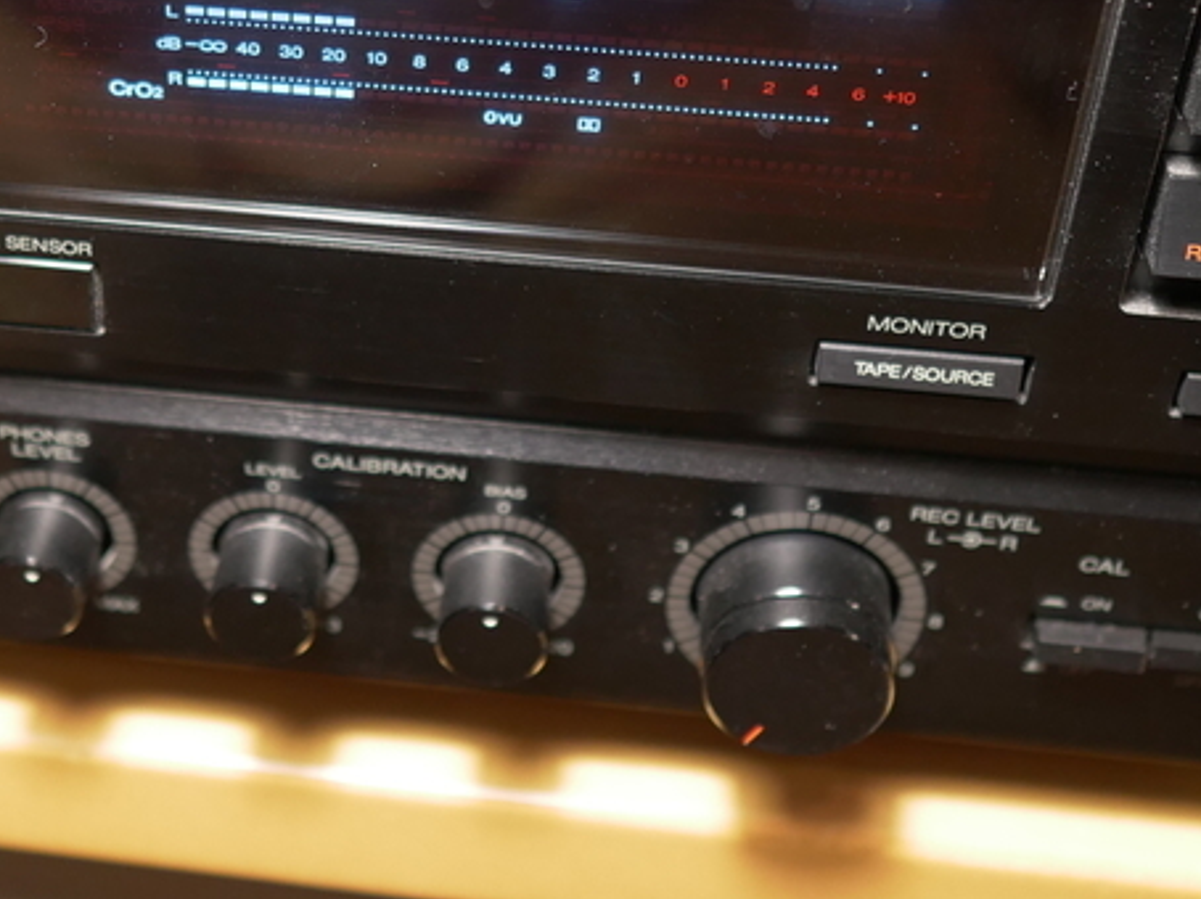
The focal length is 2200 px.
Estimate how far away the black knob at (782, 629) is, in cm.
29.2
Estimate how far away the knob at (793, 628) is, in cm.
29.2
